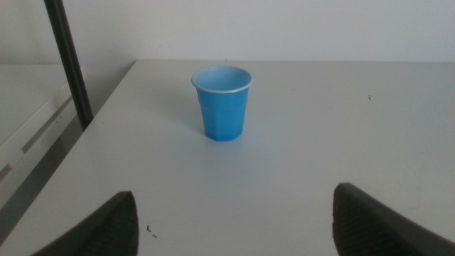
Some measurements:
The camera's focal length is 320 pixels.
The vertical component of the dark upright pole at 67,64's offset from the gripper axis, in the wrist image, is 1 mm up.
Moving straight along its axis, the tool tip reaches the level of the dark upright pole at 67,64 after 314 mm.
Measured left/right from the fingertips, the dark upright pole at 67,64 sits 206 mm left.
